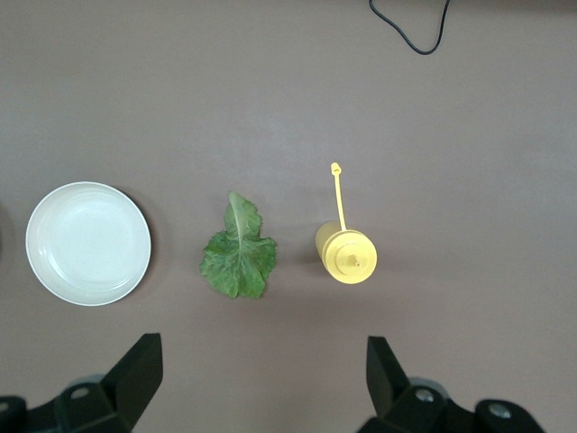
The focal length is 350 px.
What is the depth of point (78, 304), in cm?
56.6
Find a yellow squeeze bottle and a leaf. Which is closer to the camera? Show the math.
Yellow squeeze bottle: pixel (347, 253), depth: about 40.5 cm
Leaf: pixel (237, 265), depth: about 56.0 cm
Depths: 40.5 < 56.0
Closer to the camera: yellow squeeze bottle
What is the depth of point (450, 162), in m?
0.56
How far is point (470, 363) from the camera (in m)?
0.59
